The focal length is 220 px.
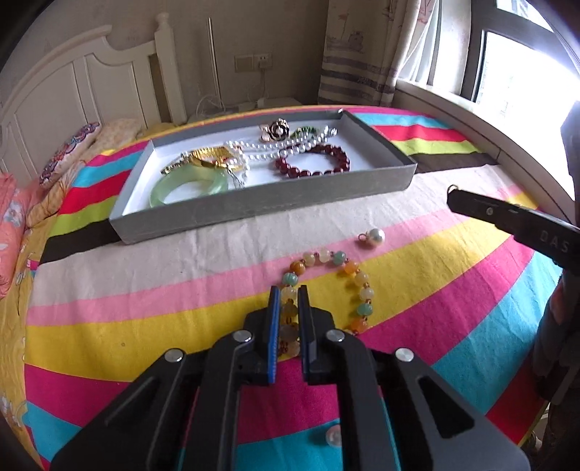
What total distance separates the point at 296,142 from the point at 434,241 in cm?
19.1

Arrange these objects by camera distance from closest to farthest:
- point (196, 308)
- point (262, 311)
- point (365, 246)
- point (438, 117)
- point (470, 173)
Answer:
1. point (262, 311)
2. point (196, 308)
3. point (365, 246)
4. point (470, 173)
5. point (438, 117)

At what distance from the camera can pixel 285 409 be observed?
0.093 meters

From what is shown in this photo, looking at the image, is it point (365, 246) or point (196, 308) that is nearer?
point (196, 308)

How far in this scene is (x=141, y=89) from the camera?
26.25 inches

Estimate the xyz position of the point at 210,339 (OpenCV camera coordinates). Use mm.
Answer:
(-47, 60, 119)

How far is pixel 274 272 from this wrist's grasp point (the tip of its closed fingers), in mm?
25

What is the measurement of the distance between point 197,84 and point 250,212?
38.84 inches

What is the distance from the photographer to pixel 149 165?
0.781 ft

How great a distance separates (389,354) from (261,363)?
1.88 inches

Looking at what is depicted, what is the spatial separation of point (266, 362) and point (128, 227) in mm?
159

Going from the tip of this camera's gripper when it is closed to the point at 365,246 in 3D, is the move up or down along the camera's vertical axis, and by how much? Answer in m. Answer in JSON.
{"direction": "up", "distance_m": 0.029}

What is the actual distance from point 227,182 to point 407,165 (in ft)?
0.567

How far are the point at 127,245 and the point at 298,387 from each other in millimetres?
181

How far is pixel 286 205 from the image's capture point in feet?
0.603

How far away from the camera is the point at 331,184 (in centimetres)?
17.8

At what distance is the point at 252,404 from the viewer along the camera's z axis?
9.5cm

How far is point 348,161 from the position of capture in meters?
0.224

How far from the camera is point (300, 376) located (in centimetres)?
10.6

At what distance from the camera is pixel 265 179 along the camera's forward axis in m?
0.216

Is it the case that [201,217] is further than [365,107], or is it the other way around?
[365,107]

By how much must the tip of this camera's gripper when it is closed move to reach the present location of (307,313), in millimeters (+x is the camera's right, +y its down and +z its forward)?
(8, -2, -38)

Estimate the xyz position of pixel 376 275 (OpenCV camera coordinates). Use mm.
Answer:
(61, 25, 147)

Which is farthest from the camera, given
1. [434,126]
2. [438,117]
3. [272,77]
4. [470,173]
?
[272,77]

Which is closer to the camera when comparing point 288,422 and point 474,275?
point 288,422

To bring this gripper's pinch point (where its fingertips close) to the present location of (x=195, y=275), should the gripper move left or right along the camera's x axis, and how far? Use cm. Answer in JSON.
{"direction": "left", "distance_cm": 6.6}

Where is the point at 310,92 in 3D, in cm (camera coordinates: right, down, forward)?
(10.9, -75.1, 96.5)
